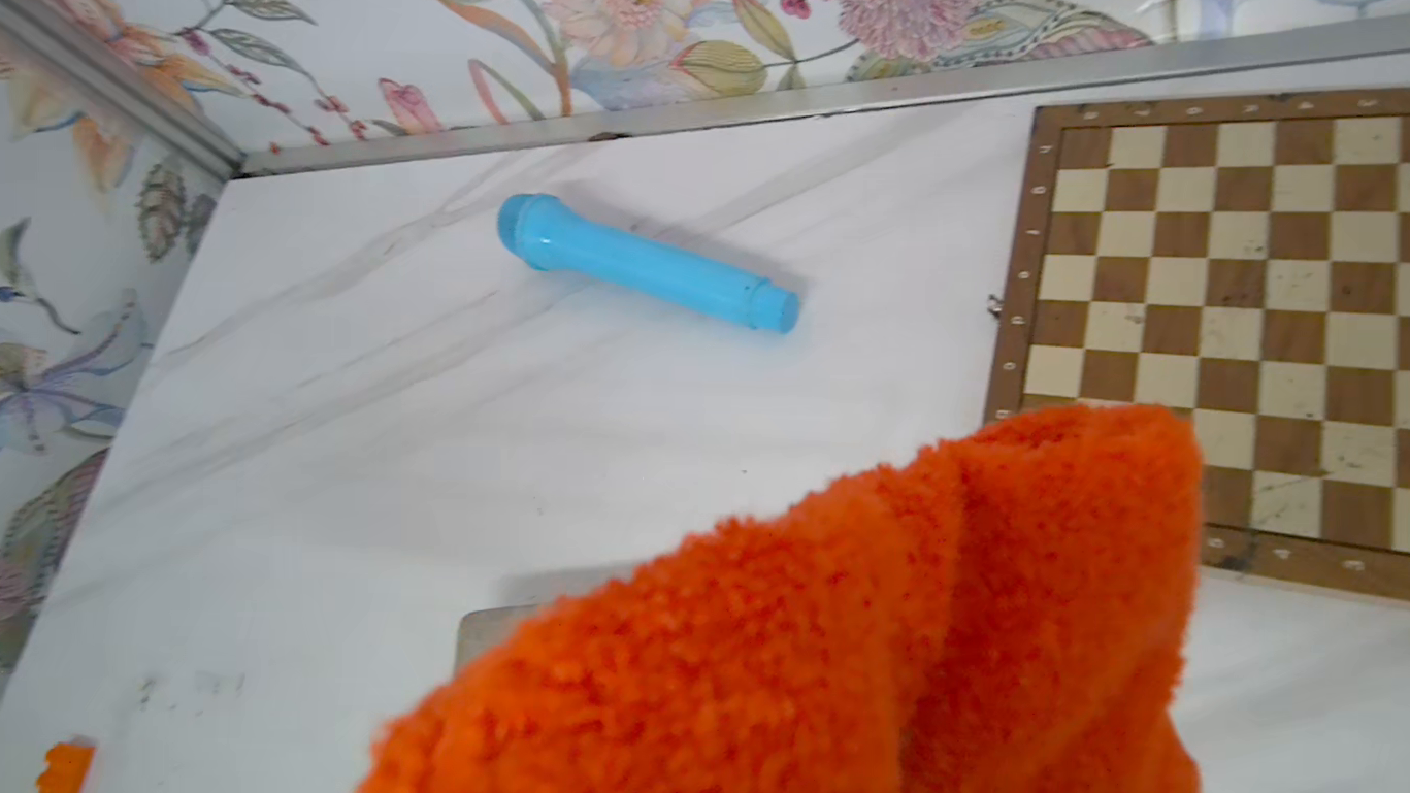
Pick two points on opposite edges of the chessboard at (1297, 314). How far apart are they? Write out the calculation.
Real span ≈ 23.8 cm
Edge pixels: (1289, 94), (1308, 585)
Apparent span = √((1308 − 1289)² + (585 − 94)²) = 491 px
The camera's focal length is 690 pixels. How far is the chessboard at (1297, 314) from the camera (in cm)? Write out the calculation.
Distance = focal length × real span ÷ apparent span = 690 × 23.8 ÷ 491 = 33.4 cm
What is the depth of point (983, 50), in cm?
46.2
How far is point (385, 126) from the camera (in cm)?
65.1
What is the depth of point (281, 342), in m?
0.598
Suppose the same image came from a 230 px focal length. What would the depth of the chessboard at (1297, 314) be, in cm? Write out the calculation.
Distance = focal length × real span ÷ apparent span = 230 × 23.8 ÷ 491 = 11.1 cm
